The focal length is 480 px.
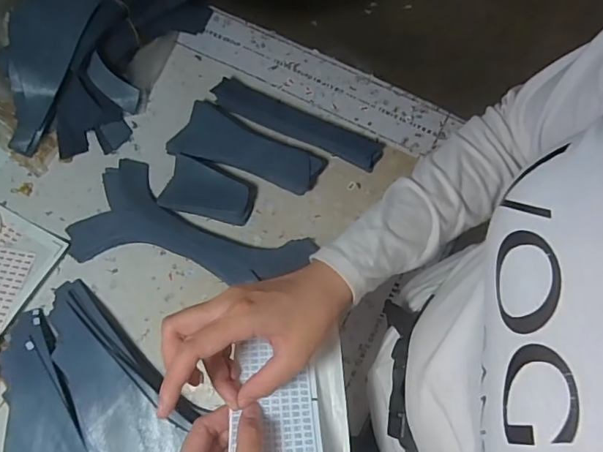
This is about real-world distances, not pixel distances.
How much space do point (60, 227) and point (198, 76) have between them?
23.7 centimetres

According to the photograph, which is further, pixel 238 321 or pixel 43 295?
pixel 43 295

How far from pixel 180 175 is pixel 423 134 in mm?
277

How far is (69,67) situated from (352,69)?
0.317 metres

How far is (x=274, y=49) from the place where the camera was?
589 millimetres

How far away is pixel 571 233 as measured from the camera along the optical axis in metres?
0.196

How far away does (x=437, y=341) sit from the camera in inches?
12.41

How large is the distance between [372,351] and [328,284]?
6.99 inches

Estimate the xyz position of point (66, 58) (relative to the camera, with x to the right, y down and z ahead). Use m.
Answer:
(-0.253, -0.180, 0.518)

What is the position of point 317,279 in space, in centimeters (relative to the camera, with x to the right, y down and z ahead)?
(1.1, 3.7, 33.0)

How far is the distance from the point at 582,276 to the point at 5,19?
582mm

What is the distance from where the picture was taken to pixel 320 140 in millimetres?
541

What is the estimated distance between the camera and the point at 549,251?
0.202 m

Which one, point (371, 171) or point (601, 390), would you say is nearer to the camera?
point (601, 390)

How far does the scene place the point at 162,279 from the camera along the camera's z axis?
0.506 metres

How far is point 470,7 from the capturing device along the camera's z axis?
1.660 meters

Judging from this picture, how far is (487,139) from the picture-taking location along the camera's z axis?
380mm

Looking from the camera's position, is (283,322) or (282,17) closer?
(283,322)

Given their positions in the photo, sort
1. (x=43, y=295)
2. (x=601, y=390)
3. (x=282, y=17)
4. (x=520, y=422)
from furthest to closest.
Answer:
(x=282, y=17) > (x=43, y=295) > (x=520, y=422) > (x=601, y=390)

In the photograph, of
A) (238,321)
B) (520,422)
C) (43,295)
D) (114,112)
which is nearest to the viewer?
(520,422)

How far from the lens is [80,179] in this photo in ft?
1.786

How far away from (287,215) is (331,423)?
23.7 centimetres

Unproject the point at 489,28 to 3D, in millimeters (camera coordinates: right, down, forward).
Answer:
(635, -667, 1632)
